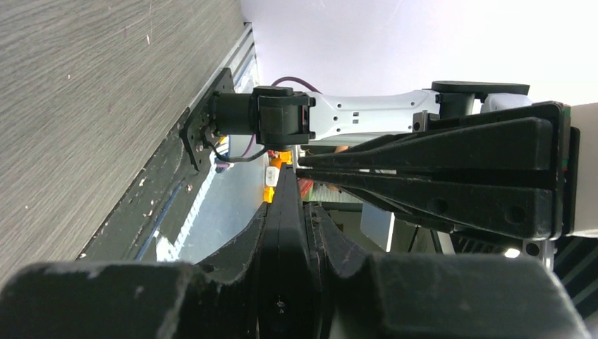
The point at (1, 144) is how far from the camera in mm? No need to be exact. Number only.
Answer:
170
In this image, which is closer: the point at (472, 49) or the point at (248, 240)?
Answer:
point at (248, 240)
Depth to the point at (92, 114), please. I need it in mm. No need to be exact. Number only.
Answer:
235
